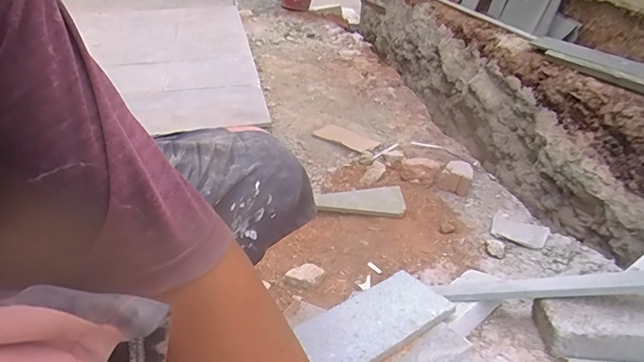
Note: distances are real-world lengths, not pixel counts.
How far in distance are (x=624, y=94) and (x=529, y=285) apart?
1.32 metres

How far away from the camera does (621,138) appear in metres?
1.54

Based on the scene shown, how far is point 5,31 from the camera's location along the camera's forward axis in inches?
8.53

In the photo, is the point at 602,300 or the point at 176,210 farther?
the point at 602,300

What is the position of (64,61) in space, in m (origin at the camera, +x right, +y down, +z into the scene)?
(-0.147, -0.068, 0.238)

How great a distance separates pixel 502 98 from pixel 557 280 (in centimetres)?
172.6

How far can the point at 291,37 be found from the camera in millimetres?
2598

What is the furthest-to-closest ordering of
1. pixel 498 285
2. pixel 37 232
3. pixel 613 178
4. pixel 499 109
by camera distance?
1. pixel 499 109
2. pixel 613 178
3. pixel 498 285
4. pixel 37 232

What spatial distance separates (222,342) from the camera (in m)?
0.28

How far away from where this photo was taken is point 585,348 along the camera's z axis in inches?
24.74

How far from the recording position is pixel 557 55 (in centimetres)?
202.6

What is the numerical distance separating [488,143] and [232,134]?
6.834 ft

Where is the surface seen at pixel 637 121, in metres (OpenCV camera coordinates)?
(1.133, -0.214, 1.504)

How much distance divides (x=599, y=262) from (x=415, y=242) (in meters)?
0.37

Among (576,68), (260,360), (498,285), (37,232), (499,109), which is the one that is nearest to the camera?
(37,232)

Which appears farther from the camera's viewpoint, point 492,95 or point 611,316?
point 492,95

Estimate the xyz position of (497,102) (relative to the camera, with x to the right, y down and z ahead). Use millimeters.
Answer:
(934, -418, 2234)

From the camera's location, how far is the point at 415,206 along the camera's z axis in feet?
3.65

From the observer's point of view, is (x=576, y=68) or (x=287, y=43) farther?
(x=287, y=43)

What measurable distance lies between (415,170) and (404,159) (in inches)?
2.42

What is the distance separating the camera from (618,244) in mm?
1516

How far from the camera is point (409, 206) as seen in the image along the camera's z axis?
111.7 centimetres

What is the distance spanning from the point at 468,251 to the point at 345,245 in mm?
280
